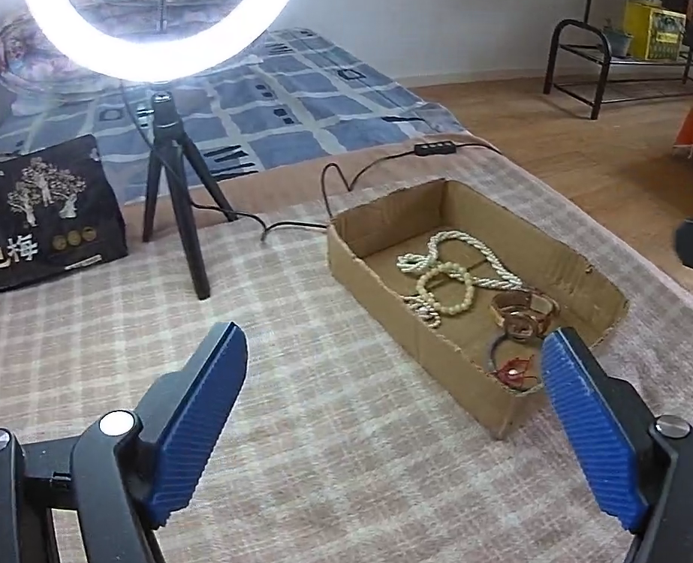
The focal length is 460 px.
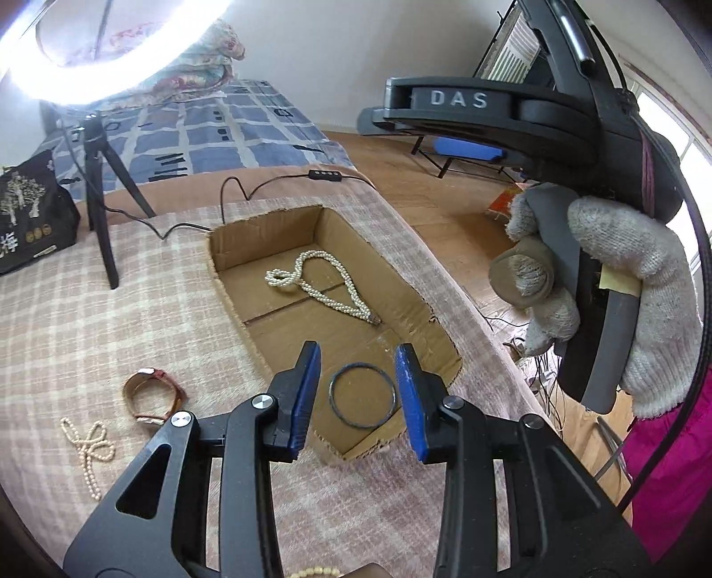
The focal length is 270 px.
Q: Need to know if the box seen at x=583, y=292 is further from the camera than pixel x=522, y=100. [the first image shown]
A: no
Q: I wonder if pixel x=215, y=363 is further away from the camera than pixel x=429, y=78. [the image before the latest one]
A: no
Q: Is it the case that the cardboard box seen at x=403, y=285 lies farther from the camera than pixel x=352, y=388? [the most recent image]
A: yes
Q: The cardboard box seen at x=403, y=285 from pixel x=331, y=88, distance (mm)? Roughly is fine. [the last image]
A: 1605
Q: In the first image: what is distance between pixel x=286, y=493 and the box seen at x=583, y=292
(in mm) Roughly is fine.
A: 325
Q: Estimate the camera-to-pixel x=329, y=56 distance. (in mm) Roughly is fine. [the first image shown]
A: 1192
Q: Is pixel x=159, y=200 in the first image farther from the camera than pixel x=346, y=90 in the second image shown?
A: no
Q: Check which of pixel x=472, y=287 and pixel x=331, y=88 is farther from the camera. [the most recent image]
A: pixel x=331, y=88
